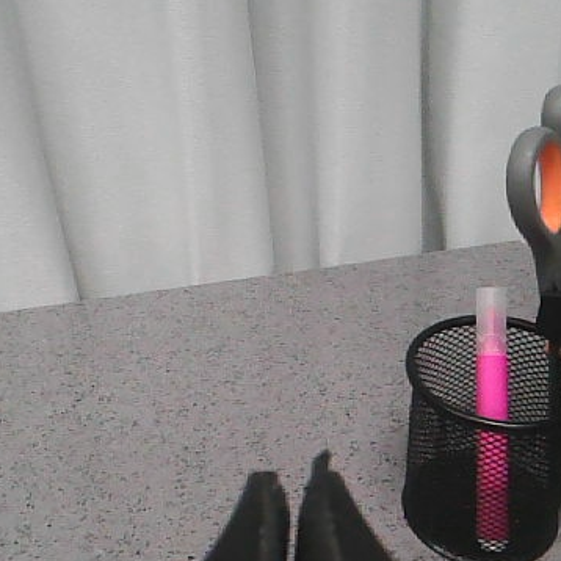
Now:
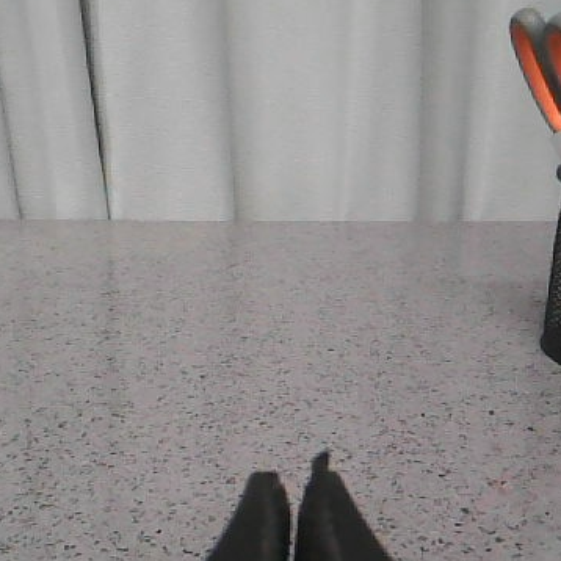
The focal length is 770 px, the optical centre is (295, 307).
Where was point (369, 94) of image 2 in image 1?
[207, 160]
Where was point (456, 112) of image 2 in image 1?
[304, 157]
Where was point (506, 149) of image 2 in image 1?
[358, 194]
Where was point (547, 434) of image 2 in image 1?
out of view
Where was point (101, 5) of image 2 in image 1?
out of view
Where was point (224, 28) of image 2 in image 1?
[32, 100]
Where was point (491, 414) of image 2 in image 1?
out of view
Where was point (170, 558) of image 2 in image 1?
out of view
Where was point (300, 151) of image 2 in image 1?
[140, 216]
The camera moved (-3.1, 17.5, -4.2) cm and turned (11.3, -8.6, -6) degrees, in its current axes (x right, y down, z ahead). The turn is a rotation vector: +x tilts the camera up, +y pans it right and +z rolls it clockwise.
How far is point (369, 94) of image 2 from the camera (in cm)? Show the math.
In image 1: (207, 160)
Lens distortion: small
Corrected for the turn = (207, 160) rotated by (-11.3, 8.6, 6) degrees = (331, 312)
Disparity in y = 312 - 94 = 218 px
Pixels from centre = 312 - 307 = 5 px
Depth = (focal length · move down - pixels from centre · move ahead) / disparity = (770 · 17.5 - 5 · (-4.2)) / 218 = (13475 - (-21)) / 218 = 13496 / 218 = 61.9 cm
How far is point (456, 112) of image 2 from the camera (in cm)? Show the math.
In image 1: (304, 157)
Lens distortion: small
Corrected for the turn = (304, 157) rotated by (-11.3, 8.6, 6) degrees = (427, 318)
Disparity in y = 318 - 112 = 206 px
Pixels from centre = 318 - 307 = 11 px
Depth = (focal length · move down - pixels from centre · move ahead) / disparity = (770 · 17.5 - 11 · (-4.2)) / 206 = (13475 - (-46.2)) / 206 = 13521.2 / 206 = 65.6 cm
